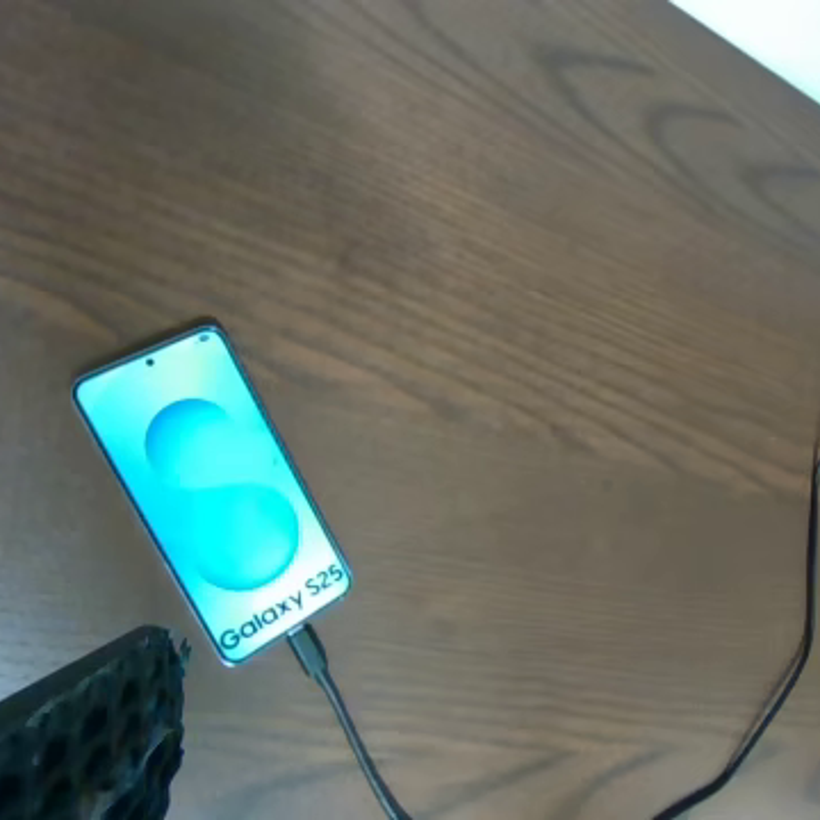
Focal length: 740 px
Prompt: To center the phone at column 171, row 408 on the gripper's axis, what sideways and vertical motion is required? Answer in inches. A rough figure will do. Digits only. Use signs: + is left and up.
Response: [6, -3]

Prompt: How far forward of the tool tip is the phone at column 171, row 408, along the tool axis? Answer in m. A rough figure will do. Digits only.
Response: 0.23

